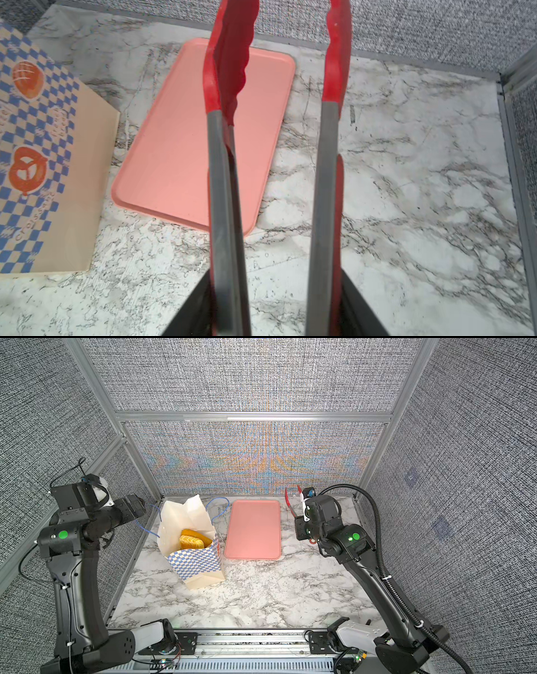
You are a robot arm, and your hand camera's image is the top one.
Who's closer to the camera, the surface at (132, 10) or the flat pink tray @ (179, 144)? -> The flat pink tray @ (179, 144).
nearer the camera? the surface at (275, 47) or the surface at (209, 297) -> The surface at (209, 297).
camera to the surface at (386, 242) distance pls -> ~16.2 in.
What's the camera depth reading for the surface at (64, 55)? -> ~22.6 in.
camera to the surface at (302, 191) distance pls -> ~17.5 in.
Report the depth value at the surface at (32, 17). -> ~24.9 in.
